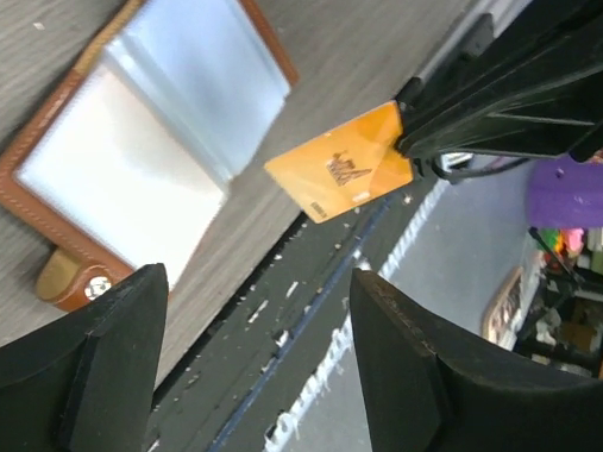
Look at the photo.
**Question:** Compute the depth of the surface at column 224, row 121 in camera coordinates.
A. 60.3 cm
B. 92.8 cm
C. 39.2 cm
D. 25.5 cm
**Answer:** D

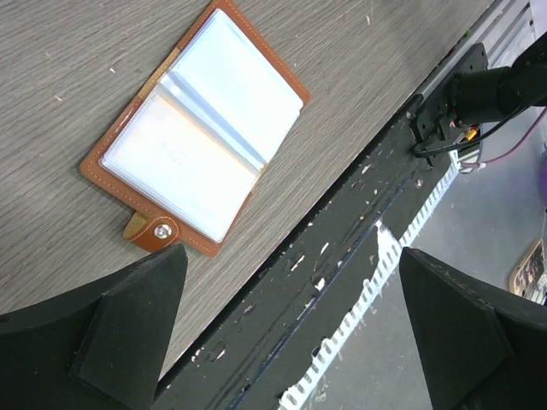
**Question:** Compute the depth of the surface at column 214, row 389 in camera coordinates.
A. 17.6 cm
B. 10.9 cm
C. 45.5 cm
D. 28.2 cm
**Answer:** D

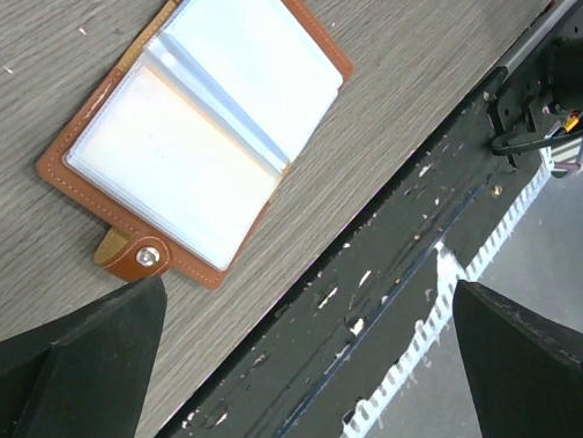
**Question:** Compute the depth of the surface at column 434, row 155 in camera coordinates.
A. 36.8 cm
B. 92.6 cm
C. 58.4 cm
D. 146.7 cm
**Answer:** A

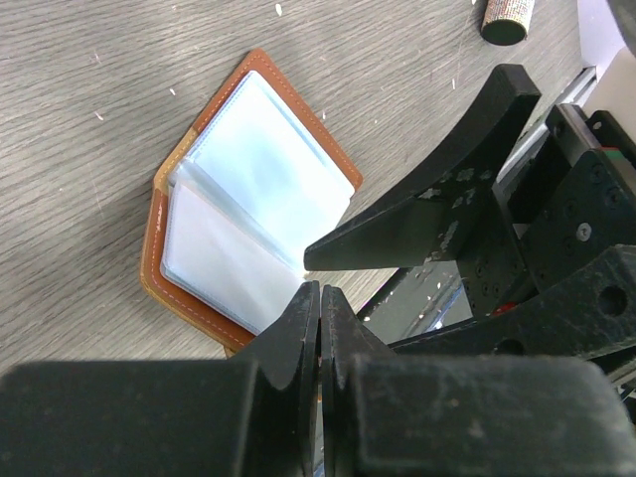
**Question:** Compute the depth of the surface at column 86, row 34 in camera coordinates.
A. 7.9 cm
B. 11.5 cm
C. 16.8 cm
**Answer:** C

